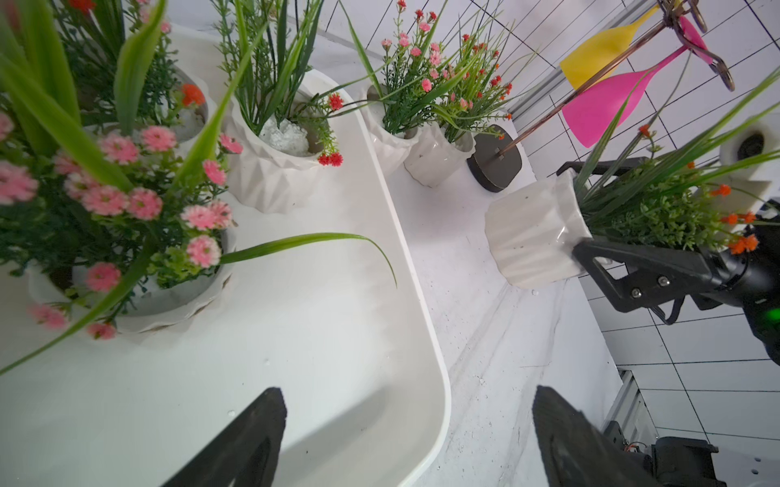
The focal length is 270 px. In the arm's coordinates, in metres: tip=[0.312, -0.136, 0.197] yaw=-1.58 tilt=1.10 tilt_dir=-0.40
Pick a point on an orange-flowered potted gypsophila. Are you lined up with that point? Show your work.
Orange-flowered potted gypsophila: at (670, 205)
Spot straight below the gripper: (271, 402)
Error right in the picture ≈ 0.183 m
Error up in the picture ≈ 0.113 m
Picture right, in the arm's axes = (cos(yaw), sin(yaw)) = (cos(-1.58), sin(-1.58)) = (-0.009, -1.000)
Picture up, in the arm's axes = (-sin(yaw), cos(yaw)) = (1.000, -0.009)
Move = error right × picture right + error up × picture up = 0.183 × (-0.009, -1.000) + 0.113 × (1.000, -0.009) = (0.111, -0.184) m
Target = tip + move = (0.312, -0.136) + (0.111, -0.184) = (0.423, -0.320) m
Distance to move = √(0.111² + (-0.184)²) = 0.215 m
Lined up (within 0.02 m)? 0.215 ≥ 0.02, so no
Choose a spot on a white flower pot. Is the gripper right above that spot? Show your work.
White flower pot: at (534, 224)
Spot straight below the gripper: (271, 402)
Error right in the picture ≈ 0.144 m
Error up in the picture ≈ 0.123 m
Picture right, in the arm's axes = (cos(yaw), sin(yaw)) = (cos(-1.58), sin(-1.58)) = (-0.009, -1.000)
Picture up, in the arm's axes = (-sin(yaw), cos(yaw)) = (1.000, -0.009)
Move = error right × picture right + error up × picture up = 0.144 × (-0.009, -1.000) + 0.123 × (1.000, -0.009) = (0.122, -0.145) m
Target = tip + move = (0.312, -0.136) + (0.122, -0.145) = (0.434, -0.281) m
Distance to move = √(0.122² + (-0.145)²) = 0.189 m
Lined up (within 0.02 m)? 0.189 ≥ 0.02, so no
